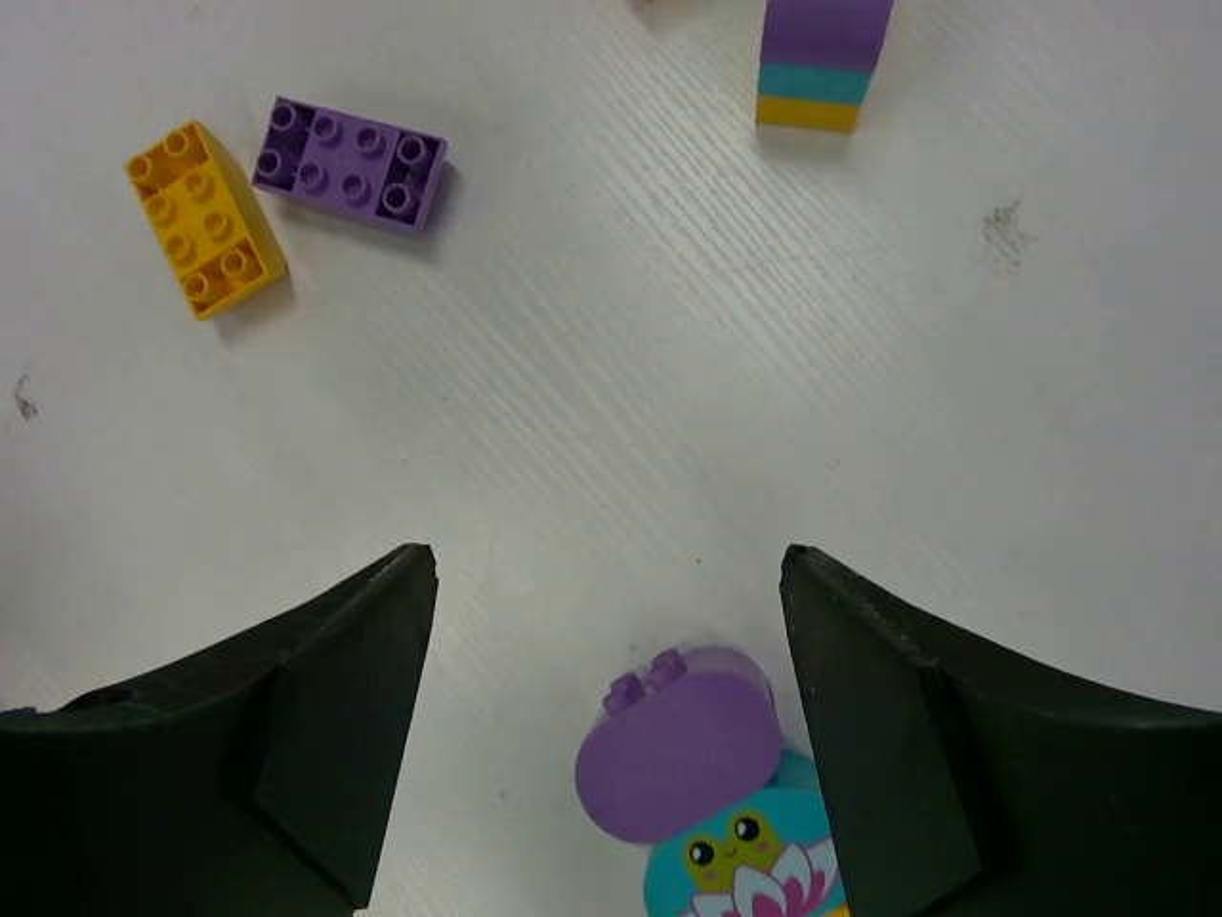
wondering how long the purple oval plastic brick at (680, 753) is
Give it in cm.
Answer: 6.3
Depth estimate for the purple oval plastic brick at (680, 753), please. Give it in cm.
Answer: 21.3
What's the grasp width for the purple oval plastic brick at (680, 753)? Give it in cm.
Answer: 3.8
